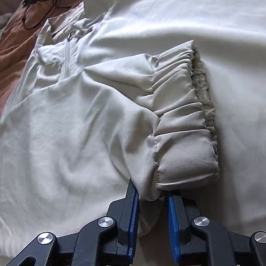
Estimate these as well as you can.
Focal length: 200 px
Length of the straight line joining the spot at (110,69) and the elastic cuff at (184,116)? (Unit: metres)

approximately 0.099 metres

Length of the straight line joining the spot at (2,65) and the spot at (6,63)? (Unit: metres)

approximately 0.025 metres

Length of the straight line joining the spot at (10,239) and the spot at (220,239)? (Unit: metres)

approximately 0.290 metres

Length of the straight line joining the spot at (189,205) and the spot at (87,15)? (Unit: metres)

approximately 0.343 metres

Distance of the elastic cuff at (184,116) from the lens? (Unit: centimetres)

approximately 11.0 centimetres

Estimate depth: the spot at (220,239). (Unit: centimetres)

approximately 6.5 centimetres

